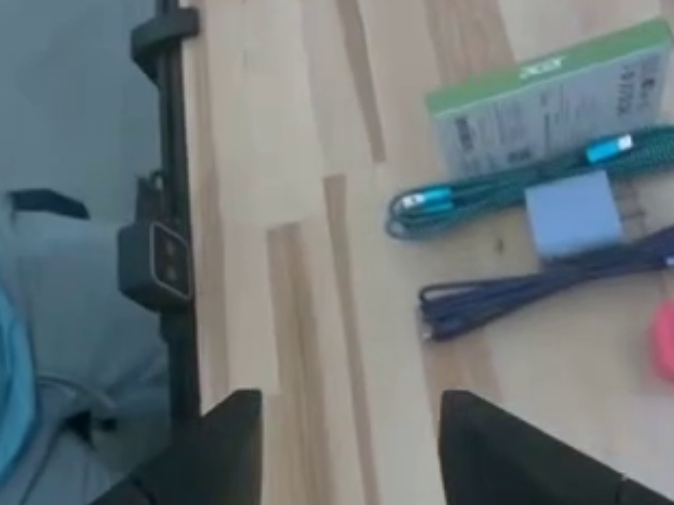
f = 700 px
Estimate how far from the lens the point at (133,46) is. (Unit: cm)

56

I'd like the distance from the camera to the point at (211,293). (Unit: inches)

18

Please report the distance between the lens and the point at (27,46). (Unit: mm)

1852

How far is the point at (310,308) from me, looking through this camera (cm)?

44

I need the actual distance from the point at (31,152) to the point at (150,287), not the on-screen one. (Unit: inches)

57

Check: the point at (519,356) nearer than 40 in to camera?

yep

